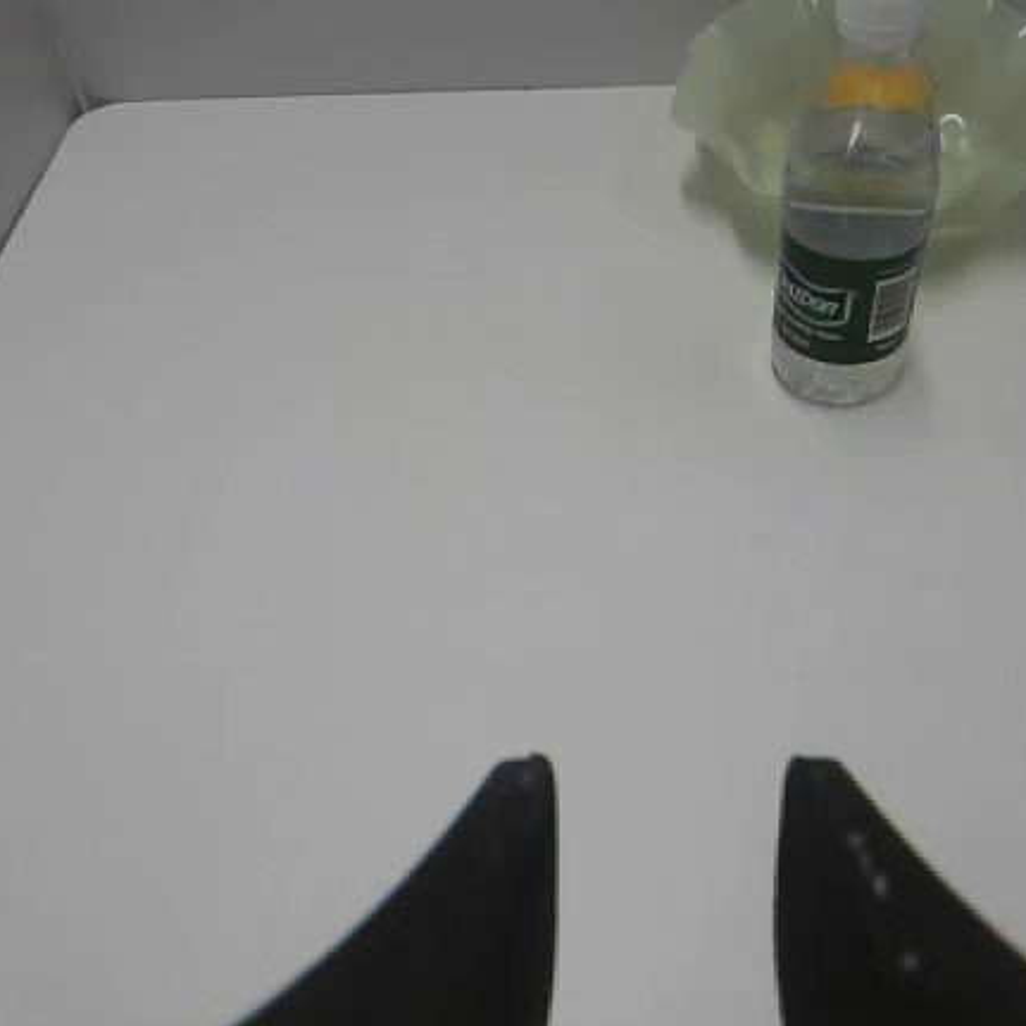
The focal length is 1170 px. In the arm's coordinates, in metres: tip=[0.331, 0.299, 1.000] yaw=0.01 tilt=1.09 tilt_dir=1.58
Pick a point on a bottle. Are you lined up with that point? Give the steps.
Bottle: pixel (862, 167)
Where the gripper would land if lowered straight down: below the image
Offset right in the image ≈ 0.077 m
Offset up in the image ≈ 0.325 m
Image right, in the arm's axes = (cos(yaw), sin(yaw)) = (cos(0.01), sin(0.01)) = (1.000, 0.010)
Image up, in the arm's axes = (-sin(yaw), cos(yaw)) = (-0.010, 1.000)
Move = offset right × image right + offset up × image up = 0.077 × (1.000, 0.010) + 0.325 × (-0.010, 1.000) = (0.074, 0.326) m
Target = tip + move = (0.331, 0.299) + (0.074, 0.326) = (0.405, 0.625) m
Distance to move = √(0.074² + 0.326²) = 0.334 m
Lined up (within 0.02 m)? 0.334 ≥ 0.02, so no
